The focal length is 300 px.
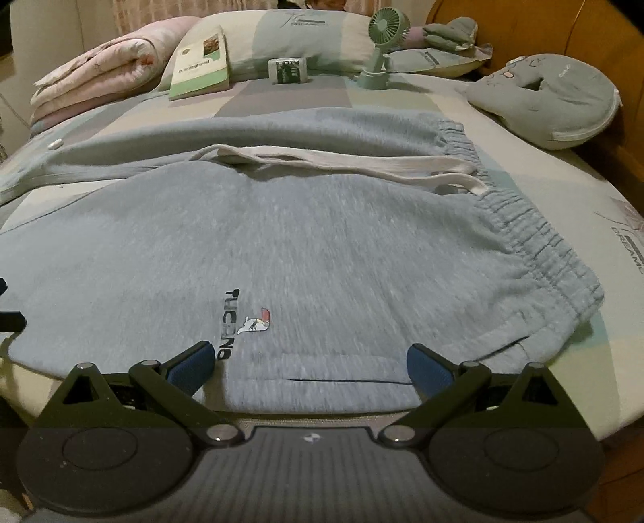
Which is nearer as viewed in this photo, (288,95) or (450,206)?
(450,206)

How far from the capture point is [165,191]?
26.1 cm

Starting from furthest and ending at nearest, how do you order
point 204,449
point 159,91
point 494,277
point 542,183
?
point 159,91 → point 542,183 → point 494,277 → point 204,449

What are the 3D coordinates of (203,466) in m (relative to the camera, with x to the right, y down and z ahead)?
(-0.020, 0.035, 0.045)

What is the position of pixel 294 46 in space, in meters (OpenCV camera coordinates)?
(-0.048, -0.600, 0.608)

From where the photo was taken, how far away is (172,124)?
30.4 cm

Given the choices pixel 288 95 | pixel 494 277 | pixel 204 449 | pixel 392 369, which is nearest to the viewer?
pixel 204 449

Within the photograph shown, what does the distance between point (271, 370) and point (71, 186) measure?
1.486 ft

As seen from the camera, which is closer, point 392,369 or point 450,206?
point 392,369

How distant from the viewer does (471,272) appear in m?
0.18

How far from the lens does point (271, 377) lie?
0.15 metres

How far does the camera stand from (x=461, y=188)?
227 millimetres

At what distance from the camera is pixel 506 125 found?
40.9cm

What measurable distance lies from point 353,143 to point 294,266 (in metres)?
0.15

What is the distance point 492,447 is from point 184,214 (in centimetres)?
26.7

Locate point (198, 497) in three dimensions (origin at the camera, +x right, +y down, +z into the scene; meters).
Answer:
(-0.019, 0.037, 0.037)

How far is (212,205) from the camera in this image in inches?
9.81

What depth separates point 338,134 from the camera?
268mm

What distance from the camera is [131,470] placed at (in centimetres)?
3.9

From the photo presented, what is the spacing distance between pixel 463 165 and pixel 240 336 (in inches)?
9.56

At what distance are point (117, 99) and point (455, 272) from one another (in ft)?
4.12

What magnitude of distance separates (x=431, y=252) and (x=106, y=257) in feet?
0.88
